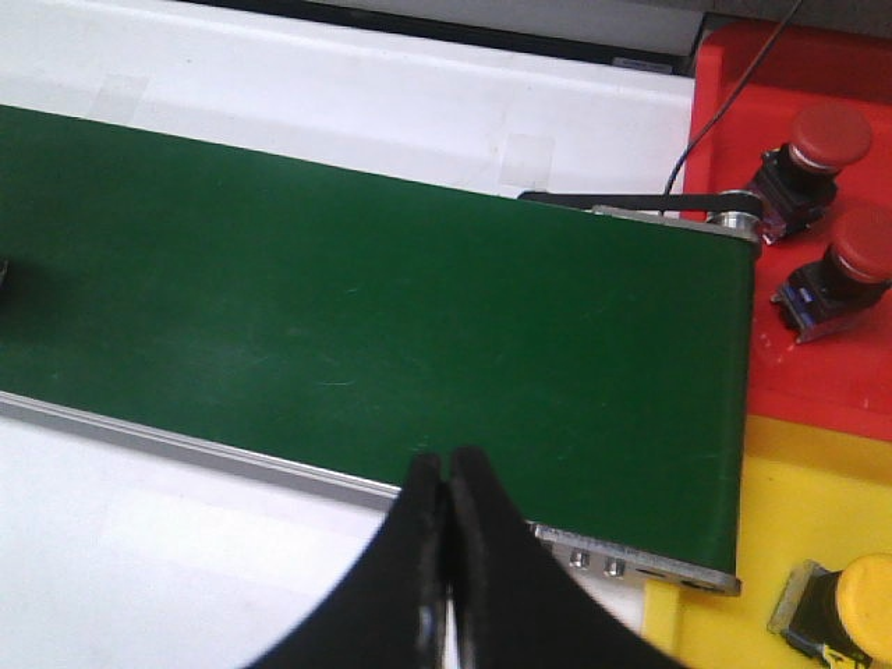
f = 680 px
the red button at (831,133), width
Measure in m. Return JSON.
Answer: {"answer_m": 0.036}
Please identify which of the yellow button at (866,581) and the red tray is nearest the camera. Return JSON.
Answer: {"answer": "yellow button"}
